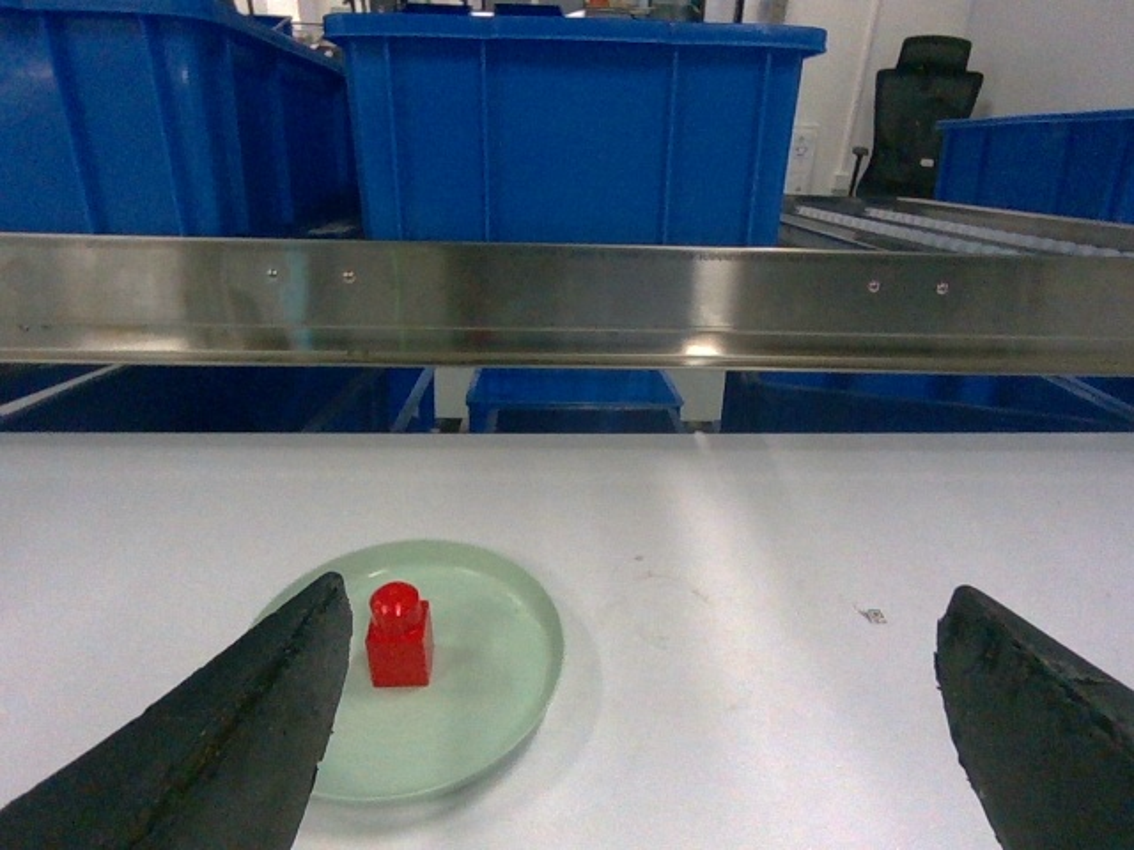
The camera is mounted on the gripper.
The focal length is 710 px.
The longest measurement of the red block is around 6 cm.
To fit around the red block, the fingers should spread 3 cm.
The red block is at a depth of 38 cm.
